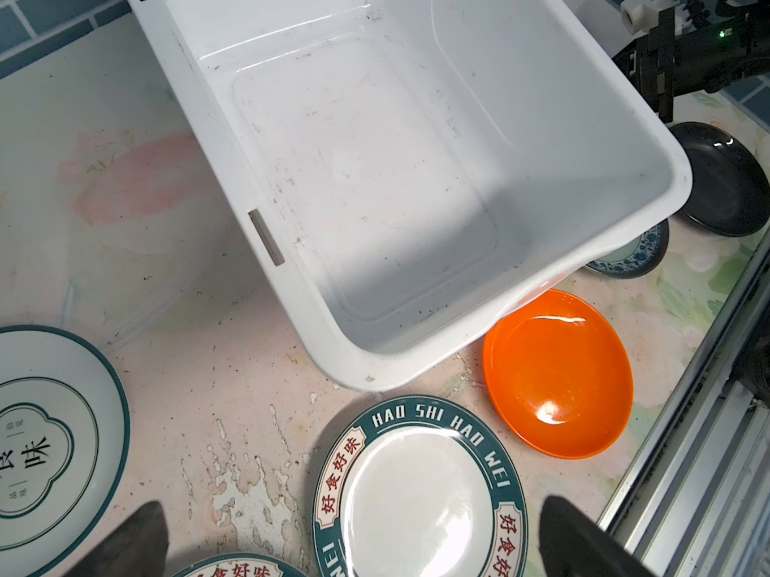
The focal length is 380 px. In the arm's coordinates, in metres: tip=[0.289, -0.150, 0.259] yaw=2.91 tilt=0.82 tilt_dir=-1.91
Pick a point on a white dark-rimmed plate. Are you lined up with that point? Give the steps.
White dark-rimmed plate: at (420, 520)
Where the gripper would land, going straight down: (310, 466)
Offset right in the image ≈ 0.094 m
Offset up in the image ≈ -0.040 m
Image right, in the arm's axes = (cos(yaw), sin(yaw)) = (cos(2.91), sin(2.91)) = (-0.973, 0.230)
Image up, in the arm's axes = (-sin(yaw), cos(yaw)) = (-0.230, -0.973)
Move = offset right × image right + offset up × image up = 0.094 × (-0.973, 0.230) + (-0.040) × (-0.230, -0.973) = (-0.082, 0.061) m
New position = tip + move = (0.289, -0.150) + (-0.082, 0.061) = (0.207, -0.089) m
Distance to move = √((-0.082)² + 0.061²) = 0.102 m
Lined up (within 0.02 m)? 0.102 ≥ 0.02, so no
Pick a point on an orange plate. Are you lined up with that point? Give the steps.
Orange plate: at (556, 361)
Where the gripper would land, going straight down: (310, 466)
Offset right in the image ≈ 0.242 m
Offset up in the image ≈ 0.087 m
Image right, in the arm's axes = (cos(yaw), sin(yaw)) = (cos(2.91), sin(2.91)) = (-0.973, 0.230)
Image up, in the arm's axes = (-sin(yaw), cos(yaw)) = (-0.230, -0.973)
Move = offset right × image right + offset up × image up = 0.242 × (-0.973, 0.230) + 0.087 × (-0.230, -0.973) = (-0.255, -0.029) m
New position = tip + move = (0.289, -0.150) + (-0.255, -0.029) = (0.034, -0.179) m
Distance to move = √((-0.255)² + (-0.029)²) = 0.257 m
Lined up (within 0.02 m)? 0.257 ≥ 0.02, so no
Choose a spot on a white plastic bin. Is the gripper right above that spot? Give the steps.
White plastic bin: at (439, 152)
Where the gripper would land, going straight down: (310, 466)
Offset right in the image ≈ 0.136 m
Offset up in the image ≈ 0.306 m
Image right, in the arm's axes = (cos(yaw), sin(yaw)) = (cos(2.91), sin(2.91)) = (-0.973, 0.230)
Image up, in the arm's axes = (-sin(yaw), cos(yaw)) = (-0.230, -0.973)
Move = offset right × image right + offset up × image up = 0.136 × (-0.973, 0.230) + 0.306 × (-0.230, -0.973) = (-0.203, -0.266) m
New position = tip + move = (0.289, -0.150) + (-0.203, -0.266) = (0.086, -0.416) m
Distance to move = √((-0.203)² + (-0.266)²) = 0.335 m
Lined up (within 0.02 m)? 0.335 ≥ 0.02, so no
